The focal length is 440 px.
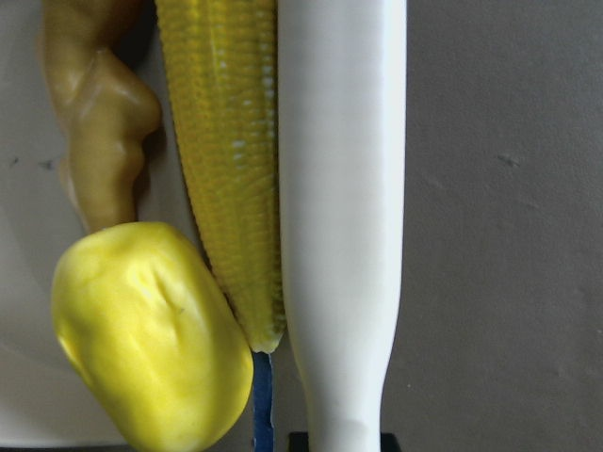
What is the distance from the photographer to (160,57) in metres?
0.195

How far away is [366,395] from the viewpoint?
11.2cm

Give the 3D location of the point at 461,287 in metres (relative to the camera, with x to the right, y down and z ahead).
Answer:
(0.069, 0.027, 0.189)

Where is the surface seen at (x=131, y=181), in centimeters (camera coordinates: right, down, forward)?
(-6.9, -1.8, 17.6)

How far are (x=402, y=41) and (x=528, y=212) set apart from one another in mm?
106

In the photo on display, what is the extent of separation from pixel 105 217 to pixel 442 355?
0.154m

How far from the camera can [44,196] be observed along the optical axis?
0.702 feet

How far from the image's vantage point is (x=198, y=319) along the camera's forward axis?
135mm

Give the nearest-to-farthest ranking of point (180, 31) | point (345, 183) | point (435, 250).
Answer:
point (345, 183), point (180, 31), point (435, 250)

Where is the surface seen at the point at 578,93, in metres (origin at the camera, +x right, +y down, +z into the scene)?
(0.110, -0.052, 0.174)

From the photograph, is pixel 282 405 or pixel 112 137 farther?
pixel 282 405

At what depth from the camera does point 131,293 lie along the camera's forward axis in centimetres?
13.4

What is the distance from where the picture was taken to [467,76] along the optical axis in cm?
18.0

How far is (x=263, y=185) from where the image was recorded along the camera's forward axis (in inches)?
5.45

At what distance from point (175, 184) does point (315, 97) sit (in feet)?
0.366

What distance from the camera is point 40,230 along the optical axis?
21.6cm

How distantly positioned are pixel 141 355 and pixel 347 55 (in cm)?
10.3

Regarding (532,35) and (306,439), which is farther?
(532,35)

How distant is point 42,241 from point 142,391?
0.409 feet

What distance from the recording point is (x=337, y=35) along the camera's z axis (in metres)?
0.105

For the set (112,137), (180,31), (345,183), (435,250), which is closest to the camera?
(345,183)

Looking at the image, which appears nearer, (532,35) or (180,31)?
(180,31)

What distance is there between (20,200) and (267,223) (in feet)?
0.492
